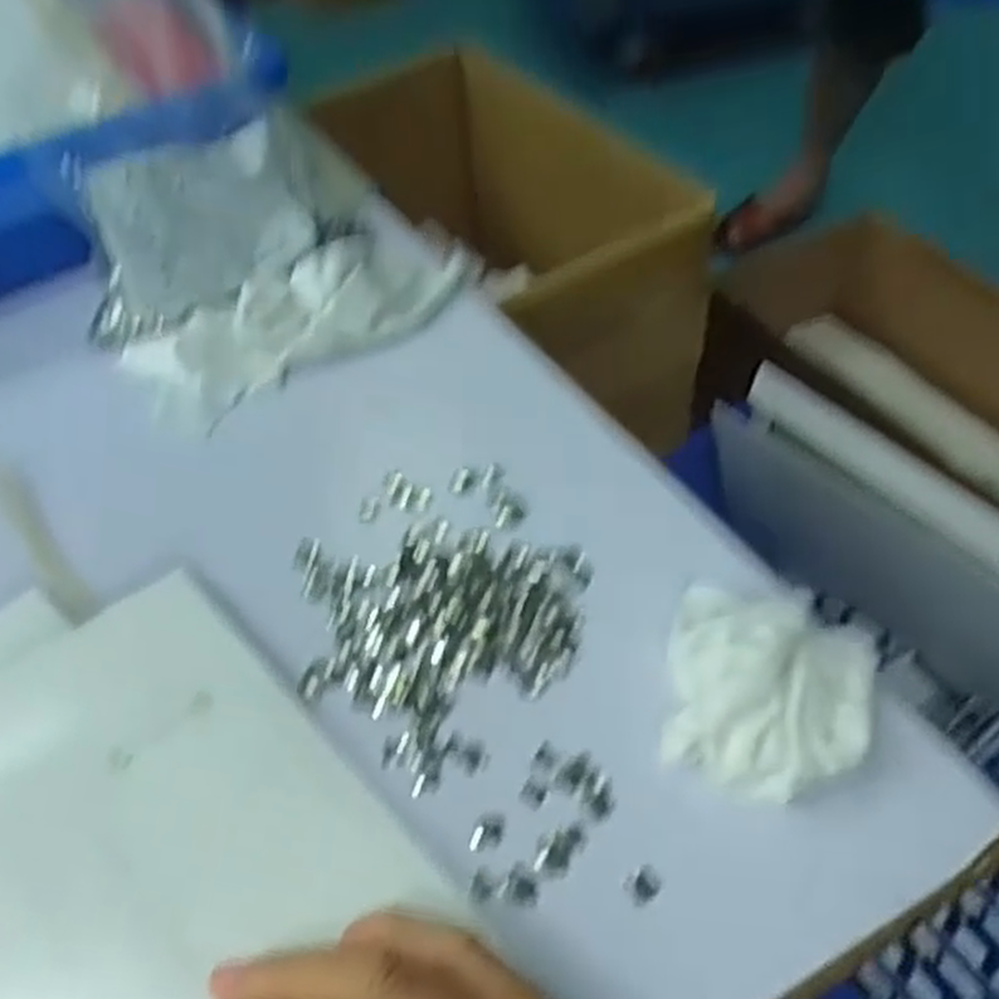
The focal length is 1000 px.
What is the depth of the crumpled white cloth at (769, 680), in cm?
32.4
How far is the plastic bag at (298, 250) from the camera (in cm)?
47.0
